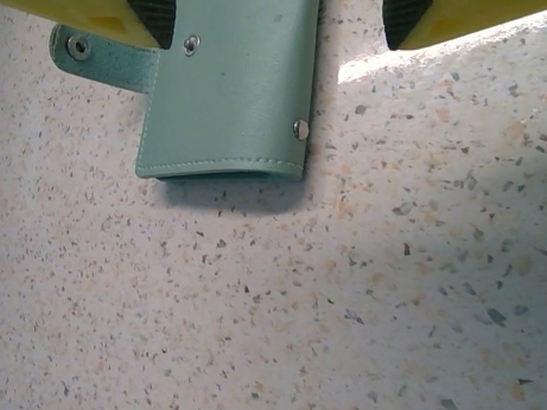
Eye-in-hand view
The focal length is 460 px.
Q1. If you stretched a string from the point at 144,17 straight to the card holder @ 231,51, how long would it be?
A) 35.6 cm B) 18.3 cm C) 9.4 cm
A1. C

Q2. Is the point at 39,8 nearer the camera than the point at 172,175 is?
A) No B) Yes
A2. B

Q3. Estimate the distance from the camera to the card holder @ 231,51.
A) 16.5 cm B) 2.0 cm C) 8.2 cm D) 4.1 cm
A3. A

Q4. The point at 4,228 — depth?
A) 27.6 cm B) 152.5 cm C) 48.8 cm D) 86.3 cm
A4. A

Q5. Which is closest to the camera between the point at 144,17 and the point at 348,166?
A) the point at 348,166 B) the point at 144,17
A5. B

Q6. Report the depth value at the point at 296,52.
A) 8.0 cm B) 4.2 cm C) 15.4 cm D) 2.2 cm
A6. C

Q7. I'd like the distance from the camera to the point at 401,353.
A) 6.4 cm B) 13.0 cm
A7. B

